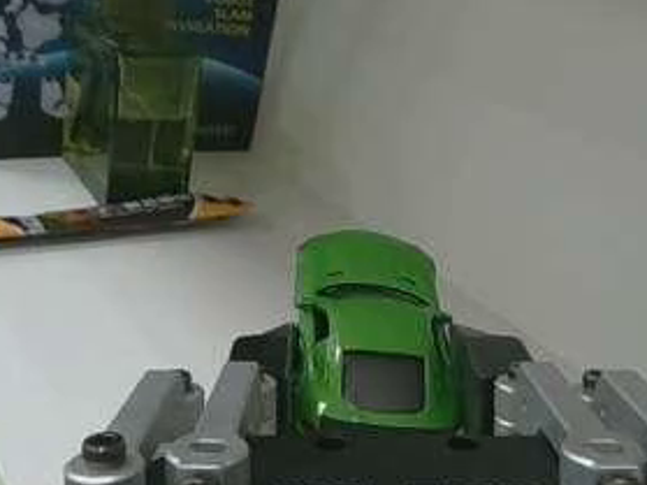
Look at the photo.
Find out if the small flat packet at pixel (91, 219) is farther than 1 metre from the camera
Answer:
nope
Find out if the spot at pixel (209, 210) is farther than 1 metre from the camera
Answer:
nope
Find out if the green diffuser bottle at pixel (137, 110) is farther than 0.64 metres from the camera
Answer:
nope
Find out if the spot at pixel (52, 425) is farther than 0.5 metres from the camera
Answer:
nope
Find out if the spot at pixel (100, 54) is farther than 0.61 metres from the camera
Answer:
nope
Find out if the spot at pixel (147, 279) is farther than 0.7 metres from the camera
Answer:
nope
